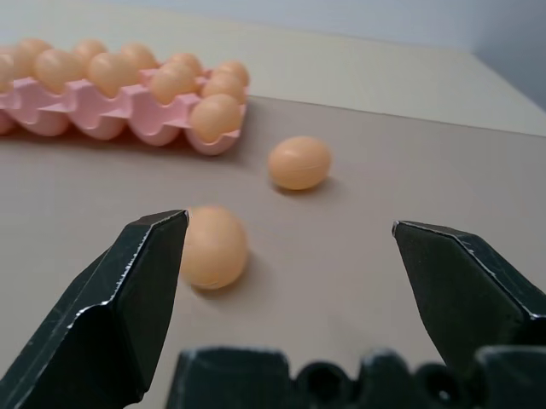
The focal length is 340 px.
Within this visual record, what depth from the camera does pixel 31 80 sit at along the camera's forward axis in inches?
10.20

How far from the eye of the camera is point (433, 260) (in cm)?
8.2

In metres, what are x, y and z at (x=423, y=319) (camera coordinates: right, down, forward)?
(0.040, 0.030, 0.087)

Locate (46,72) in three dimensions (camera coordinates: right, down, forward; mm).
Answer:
(-190, -113, 285)

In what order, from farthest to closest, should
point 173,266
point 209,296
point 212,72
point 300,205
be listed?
1. point 212,72
2. point 300,205
3. point 209,296
4. point 173,266

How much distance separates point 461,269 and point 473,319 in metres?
0.010

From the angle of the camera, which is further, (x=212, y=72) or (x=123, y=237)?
(x=212, y=72)

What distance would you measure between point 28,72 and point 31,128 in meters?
0.080

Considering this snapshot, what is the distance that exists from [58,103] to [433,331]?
30.3 cm

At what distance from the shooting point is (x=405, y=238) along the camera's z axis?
9.7 cm

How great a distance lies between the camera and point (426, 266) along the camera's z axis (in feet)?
0.279

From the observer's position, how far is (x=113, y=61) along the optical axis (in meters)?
0.300

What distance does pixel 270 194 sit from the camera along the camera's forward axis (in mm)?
249

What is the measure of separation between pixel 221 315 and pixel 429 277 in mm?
113

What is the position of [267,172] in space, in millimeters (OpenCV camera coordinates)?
(-1, -25, 273)

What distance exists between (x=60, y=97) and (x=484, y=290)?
0.314m

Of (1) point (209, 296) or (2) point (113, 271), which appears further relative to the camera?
(1) point (209, 296)

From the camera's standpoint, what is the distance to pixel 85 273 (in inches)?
2.43

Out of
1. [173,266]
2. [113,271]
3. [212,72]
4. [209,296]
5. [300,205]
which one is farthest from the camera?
[212,72]

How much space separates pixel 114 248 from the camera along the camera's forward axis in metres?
0.067

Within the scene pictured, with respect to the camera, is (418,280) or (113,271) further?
(418,280)

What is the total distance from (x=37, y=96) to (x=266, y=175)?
0.623 feet

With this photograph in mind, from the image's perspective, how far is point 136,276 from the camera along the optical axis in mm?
63
